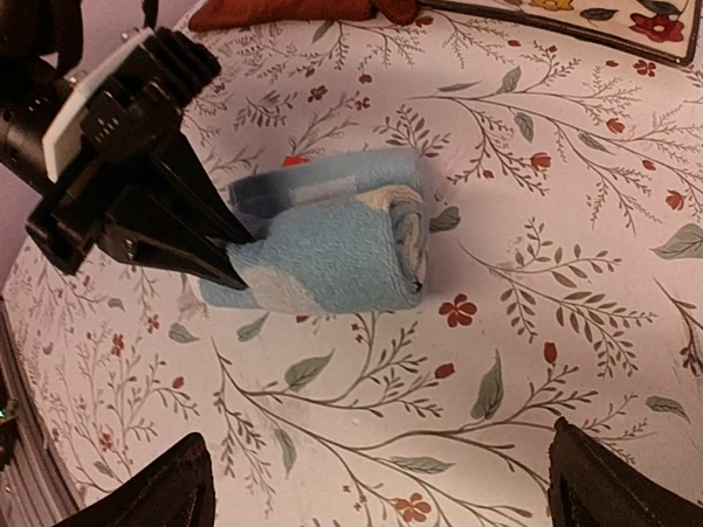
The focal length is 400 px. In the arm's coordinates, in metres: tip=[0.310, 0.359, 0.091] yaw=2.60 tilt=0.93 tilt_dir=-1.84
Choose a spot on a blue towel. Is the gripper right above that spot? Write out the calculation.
Blue towel: pixel (342, 221)
Going straight down, the gripper lands at: (443, 443)
Gap right in the image ≈ -0.023 m
Gap up in the image ≈ 0.087 m
Image right, in the arm's axes = (cos(yaw), sin(yaw)) = (cos(2.60), sin(2.60)) = (-0.857, 0.516)
Image up, in the arm's axes = (-sin(yaw), cos(yaw)) = (-0.516, -0.857)
Move = gap right × image right + gap up × image up = -0.023 × (-0.857, 0.516) + 0.087 × (-0.516, -0.857) = (-0.025, -0.086) m
New position = tip + move = (0.310, 0.359) + (-0.025, -0.086) = (0.285, 0.273) m
Distance to move = √((-0.025)² + (-0.086)²) = 0.090 m
Lined up (within 0.02 m)? 0.090 ≥ 0.02, so no
